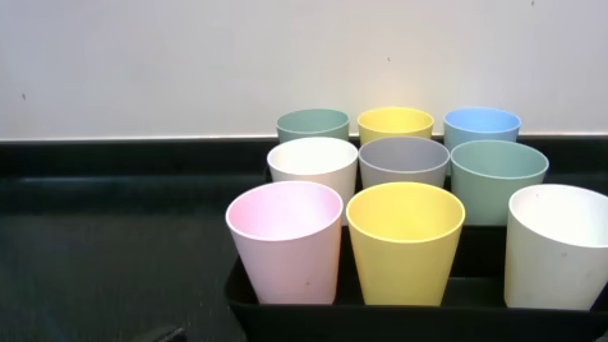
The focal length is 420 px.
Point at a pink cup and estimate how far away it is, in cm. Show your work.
Location: (284, 216)
Opposite edges: (284, 181), (284, 303)
Size in pixels = 303 − 181 = 122 px
True size ≈ 8.4 cm
Distance = focal length × true size / size in pixels = 420 × 8.4 / 122 = 28.9 cm
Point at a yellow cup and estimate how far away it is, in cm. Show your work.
Location: (405, 215)
Opposite edges: (403, 303), (406, 182)
Size in pixels = √((406 − 403)² + (303 − 182)²) = 121 px
True size ≈ 8.6 cm
Distance = focal length × true size / size in pixels = 420 × 8.6 / 121 = 29.9 cm
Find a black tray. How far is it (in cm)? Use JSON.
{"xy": [473, 323], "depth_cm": 26.5}
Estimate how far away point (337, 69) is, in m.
0.445
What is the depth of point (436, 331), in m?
0.271
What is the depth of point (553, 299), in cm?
26.1
